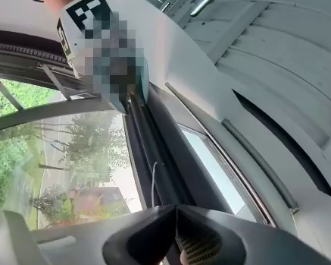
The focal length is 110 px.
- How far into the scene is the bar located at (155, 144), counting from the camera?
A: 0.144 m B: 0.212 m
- B: 0.212 m
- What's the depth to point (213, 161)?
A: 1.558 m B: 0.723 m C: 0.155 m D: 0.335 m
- B: 0.723 m
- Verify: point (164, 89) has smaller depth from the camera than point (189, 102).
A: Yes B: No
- A: Yes
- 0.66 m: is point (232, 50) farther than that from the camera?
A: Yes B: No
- A: Yes
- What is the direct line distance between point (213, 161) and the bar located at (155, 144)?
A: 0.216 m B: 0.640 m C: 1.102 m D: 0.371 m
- B: 0.640 m
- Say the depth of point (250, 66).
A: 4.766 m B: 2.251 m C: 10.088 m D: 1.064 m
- D: 1.064 m
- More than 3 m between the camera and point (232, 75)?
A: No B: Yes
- A: No
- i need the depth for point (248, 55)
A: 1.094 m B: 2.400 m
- A: 1.094 m
